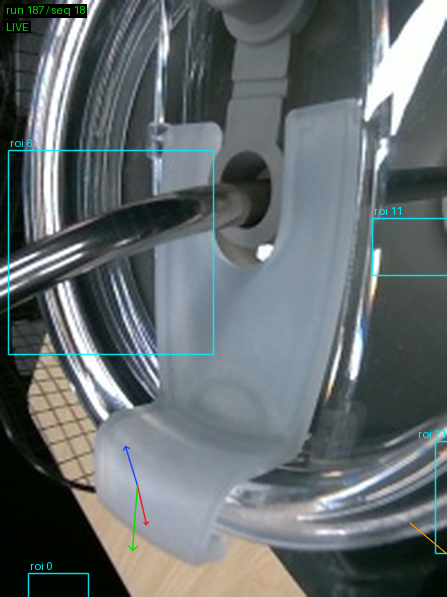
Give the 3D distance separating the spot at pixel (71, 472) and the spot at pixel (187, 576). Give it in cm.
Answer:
19.7 centimetres
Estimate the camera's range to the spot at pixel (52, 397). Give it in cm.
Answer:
63.1 centimetres
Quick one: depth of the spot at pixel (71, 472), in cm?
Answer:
62.5 centimetres
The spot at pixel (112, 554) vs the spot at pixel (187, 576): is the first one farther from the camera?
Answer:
Yes
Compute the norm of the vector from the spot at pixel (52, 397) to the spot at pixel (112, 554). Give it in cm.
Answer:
18.1 centimetres
